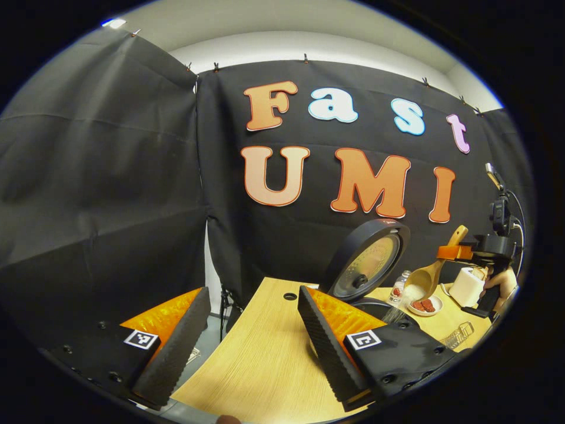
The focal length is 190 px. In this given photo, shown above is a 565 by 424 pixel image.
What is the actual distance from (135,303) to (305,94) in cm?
123.4

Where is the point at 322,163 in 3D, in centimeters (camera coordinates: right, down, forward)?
(18.1, -23.8, 78.6)

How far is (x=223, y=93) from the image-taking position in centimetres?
79.7

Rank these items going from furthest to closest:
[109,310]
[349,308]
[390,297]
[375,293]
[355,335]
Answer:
1. [375,293]
2. [390,297]
3. [109,310]
4. [349,308]
5. [355,335]

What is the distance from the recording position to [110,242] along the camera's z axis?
37.0 centimetres

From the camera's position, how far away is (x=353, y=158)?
2.452 feet

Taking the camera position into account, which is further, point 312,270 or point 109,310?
point 312,270

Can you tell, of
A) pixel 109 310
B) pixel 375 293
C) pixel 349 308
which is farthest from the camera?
pixel 375 293

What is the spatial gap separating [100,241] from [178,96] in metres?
0.801

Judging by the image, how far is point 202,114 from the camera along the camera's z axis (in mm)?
812

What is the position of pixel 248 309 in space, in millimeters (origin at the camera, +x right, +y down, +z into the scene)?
(-110, 400, 588)

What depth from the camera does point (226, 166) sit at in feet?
2.957

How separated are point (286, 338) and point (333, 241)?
0.521 meters

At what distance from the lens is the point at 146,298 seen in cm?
49.1

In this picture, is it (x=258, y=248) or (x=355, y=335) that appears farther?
(x=258, y=248)

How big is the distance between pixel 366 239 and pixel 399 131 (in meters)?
0.747

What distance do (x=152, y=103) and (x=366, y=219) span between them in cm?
106.3

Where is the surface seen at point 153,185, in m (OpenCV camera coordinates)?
(-0.466, -0.113, 0.563)

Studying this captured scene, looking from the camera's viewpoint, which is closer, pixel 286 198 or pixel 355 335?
pixel 355 335

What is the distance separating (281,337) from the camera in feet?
1.479

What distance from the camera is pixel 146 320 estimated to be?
0.072 metres

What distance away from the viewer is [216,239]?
970 millimetres

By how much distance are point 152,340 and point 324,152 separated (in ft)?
2.772
